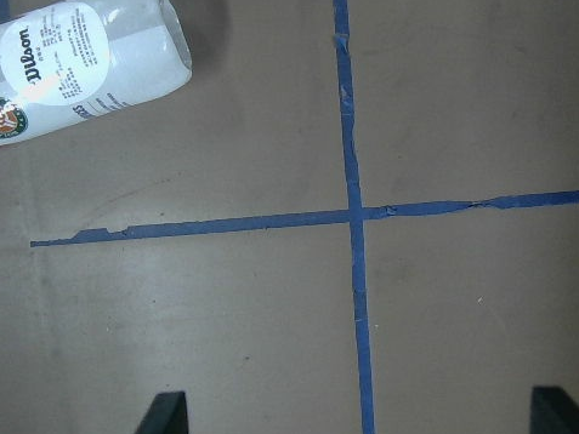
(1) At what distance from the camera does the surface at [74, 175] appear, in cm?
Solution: The surface at [74, 175] sits about 43.0 centimeters away.
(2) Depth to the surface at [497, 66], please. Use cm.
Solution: Around 40.4 centimeters.
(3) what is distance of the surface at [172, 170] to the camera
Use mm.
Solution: Looks like 427 millimeters.
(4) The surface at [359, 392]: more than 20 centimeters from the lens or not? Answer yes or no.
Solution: Yes
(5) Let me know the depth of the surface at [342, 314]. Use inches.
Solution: Close to 17.5 inches.
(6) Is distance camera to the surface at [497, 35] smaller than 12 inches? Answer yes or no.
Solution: No
